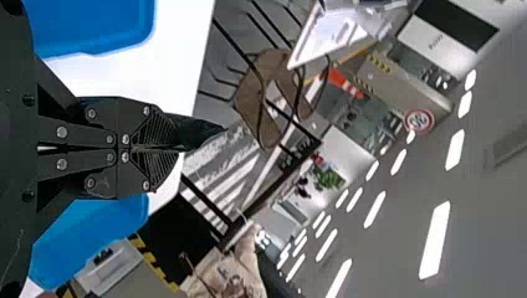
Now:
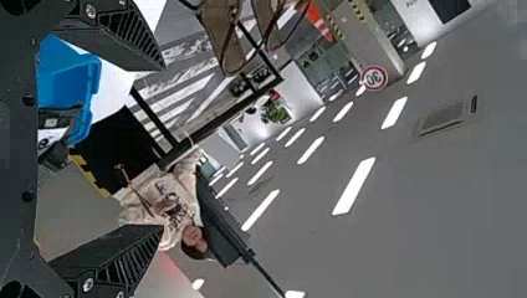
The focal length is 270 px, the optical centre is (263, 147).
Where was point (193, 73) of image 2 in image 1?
[240, 158]
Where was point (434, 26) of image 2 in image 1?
[466, 57]
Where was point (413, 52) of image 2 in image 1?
[454, 87]
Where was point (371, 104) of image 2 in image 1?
[426, 147]
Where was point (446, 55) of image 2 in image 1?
[490, 79]
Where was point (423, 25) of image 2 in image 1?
[454, 59]
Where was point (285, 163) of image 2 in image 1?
[351, 229]
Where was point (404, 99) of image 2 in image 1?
[461, 134]
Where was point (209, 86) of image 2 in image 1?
[257, 166]
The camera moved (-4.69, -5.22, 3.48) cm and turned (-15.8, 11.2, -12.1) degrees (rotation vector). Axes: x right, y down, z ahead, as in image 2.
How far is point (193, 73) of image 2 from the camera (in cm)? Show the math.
Match in image 1: (240, 158)
Lens distortion: small
With the camera's turn undone = (240, 158) rotated by (15.8, -11.2, 12.1) degrees = (190, 70)
Shift in x = 190 - 193 = -3 px, too small to triangulate
Depth by eye ≈ 400.1 cm
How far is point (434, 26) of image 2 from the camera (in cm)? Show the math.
Match in image 1: (466, 57)
Lens distortion: small
With the camera's turn undone = (466, 57) rotated by (15.8, -11.2, 12.1) degrees = (431, 24)
Shift in x = 431 - 434 = -3 px, too small to triangulate
Depth by eye ≈ 855.9 cm
